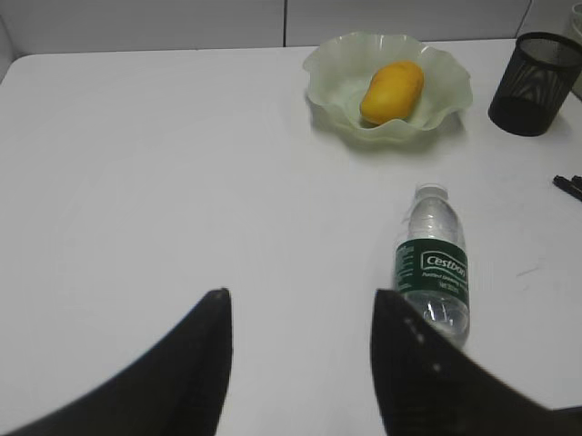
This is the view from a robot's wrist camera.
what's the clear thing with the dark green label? It's a plastic bottle lying on the table.
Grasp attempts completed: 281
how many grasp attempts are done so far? 281 grasp attempts have been completed.
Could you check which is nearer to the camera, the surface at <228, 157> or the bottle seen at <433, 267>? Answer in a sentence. The bottle seen at <433, 267> is nearer the lens.
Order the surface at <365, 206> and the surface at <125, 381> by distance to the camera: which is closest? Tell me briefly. Should be the surface at <125, 381>.
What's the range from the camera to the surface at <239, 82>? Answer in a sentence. That's 25 inches.
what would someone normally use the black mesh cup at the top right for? It's normally used to hold pens and pencils on a desk.
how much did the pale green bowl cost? I can't tell the bowl's price from a photo.
